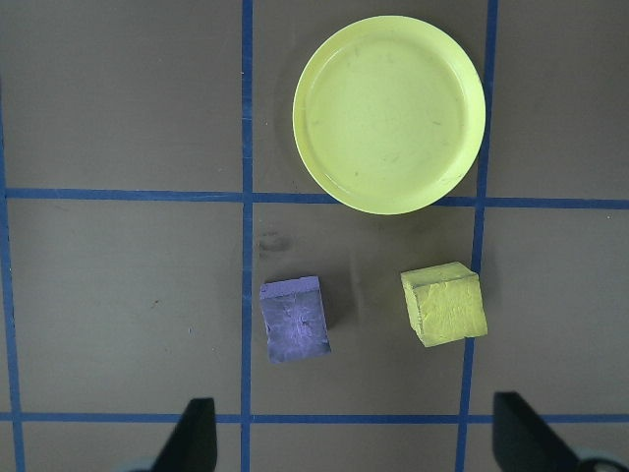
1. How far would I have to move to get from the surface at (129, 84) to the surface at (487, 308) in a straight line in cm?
43 cm.
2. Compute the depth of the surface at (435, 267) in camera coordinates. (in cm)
47 cm.
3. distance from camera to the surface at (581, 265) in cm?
48 cm.
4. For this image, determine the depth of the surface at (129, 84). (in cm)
44 cm.
